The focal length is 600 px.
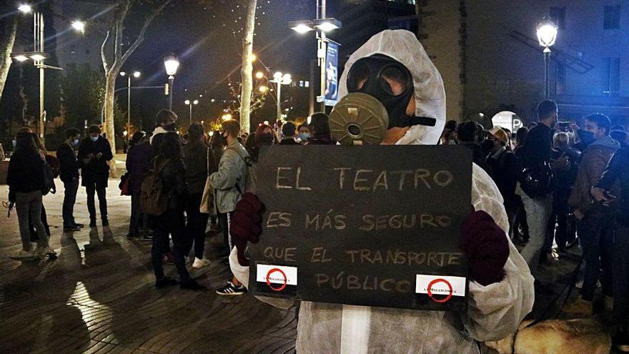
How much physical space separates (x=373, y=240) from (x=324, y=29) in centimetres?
1196

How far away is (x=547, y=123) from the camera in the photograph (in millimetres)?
6926

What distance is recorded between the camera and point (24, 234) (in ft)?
29.5

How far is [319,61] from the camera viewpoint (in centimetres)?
1409

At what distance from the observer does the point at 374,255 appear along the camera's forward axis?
1.98 meters

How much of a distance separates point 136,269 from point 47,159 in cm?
437

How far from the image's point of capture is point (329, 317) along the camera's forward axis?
220 centimetres

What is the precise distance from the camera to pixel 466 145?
80.7 inches

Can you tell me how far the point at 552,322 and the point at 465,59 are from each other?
28.9 metres

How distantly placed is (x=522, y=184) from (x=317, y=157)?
544 centimetres

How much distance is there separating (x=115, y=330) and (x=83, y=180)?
6.81 m

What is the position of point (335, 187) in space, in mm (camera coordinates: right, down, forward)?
(71, 36, 2023)

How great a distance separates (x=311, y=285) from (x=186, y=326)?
4.38m

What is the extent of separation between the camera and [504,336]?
219cm

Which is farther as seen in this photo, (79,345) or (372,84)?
(79,345)

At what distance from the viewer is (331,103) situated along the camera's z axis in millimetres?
12250

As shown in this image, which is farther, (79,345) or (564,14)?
(564,14)

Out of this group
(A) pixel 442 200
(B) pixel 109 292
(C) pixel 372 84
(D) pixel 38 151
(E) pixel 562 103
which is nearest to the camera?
(A) pixel 442 200

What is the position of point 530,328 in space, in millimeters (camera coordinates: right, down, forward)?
(1801, 1266, 4988)

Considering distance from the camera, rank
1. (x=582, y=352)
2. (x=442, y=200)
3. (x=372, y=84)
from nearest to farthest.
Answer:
(x=442, y=200) < (x=372, y=84) < (x=582, y=352)

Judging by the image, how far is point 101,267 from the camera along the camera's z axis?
859 cm

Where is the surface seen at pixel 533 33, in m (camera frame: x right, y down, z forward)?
(11.28, -7.40, 30.73)

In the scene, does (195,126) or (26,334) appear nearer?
(26,334)
